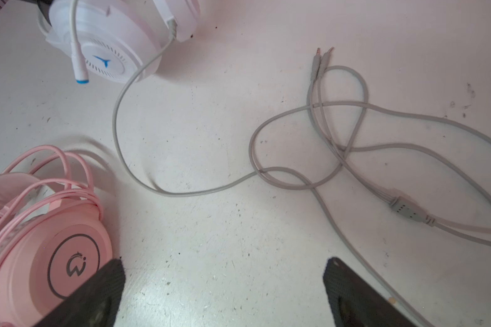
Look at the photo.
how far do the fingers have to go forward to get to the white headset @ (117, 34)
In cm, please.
~17.8 centimetres.
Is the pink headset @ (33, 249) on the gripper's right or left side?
Left.
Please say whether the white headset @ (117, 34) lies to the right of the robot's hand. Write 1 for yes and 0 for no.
0
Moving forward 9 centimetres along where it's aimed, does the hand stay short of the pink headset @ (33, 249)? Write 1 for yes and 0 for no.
0
